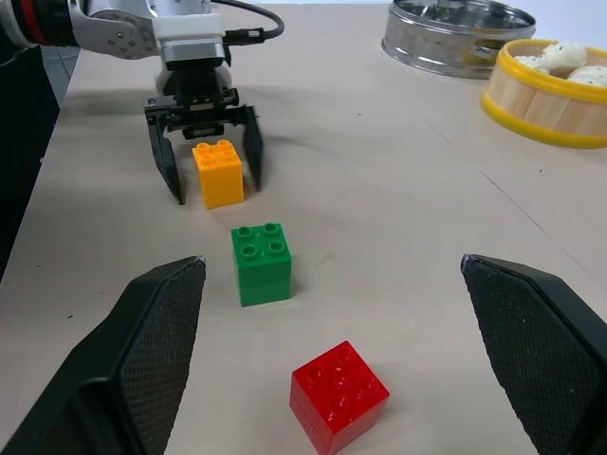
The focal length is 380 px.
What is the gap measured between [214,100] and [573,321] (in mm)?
284

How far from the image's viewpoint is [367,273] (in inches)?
9.48

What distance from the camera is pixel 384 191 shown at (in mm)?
308

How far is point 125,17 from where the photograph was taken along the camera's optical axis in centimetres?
28.6

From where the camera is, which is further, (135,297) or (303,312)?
(303,312)

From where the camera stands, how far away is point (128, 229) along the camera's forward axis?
0.841 ft

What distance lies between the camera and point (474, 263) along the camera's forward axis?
95 mm

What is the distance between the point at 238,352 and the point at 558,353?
0.16m

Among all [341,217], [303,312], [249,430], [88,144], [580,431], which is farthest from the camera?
[88,144]

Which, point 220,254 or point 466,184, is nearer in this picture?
point 220,254

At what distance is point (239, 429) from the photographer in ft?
0.55

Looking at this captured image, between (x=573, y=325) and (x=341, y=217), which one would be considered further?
(x=341, y=217)

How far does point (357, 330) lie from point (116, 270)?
150mm

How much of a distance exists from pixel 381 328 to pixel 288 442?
3.10 inches

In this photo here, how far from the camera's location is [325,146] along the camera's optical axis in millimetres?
353

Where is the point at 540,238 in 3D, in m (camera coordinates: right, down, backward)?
(0.181, 0.010, -0.280)

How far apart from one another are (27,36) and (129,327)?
0.36m

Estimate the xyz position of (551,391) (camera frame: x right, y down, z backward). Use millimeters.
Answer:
(46, 30, -67)

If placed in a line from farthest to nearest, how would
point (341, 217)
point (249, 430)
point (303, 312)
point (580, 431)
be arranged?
1. point (341, 217)
2. point (303, 312)
3. point (249, 430)
4. point (580, 431)

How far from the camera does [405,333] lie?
0.685 feet

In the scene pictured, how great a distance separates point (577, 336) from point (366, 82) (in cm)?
47.0

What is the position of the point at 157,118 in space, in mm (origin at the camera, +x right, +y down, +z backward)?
(-109, -82, -288)

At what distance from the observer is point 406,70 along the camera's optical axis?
526 mm
